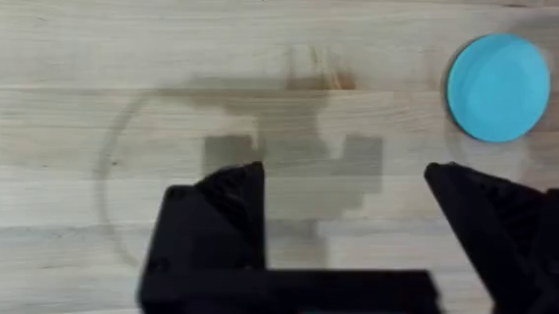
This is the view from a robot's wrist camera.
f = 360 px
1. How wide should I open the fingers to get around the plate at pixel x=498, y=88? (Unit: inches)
5 inches
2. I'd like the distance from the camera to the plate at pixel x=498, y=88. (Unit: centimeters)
39 centimeters
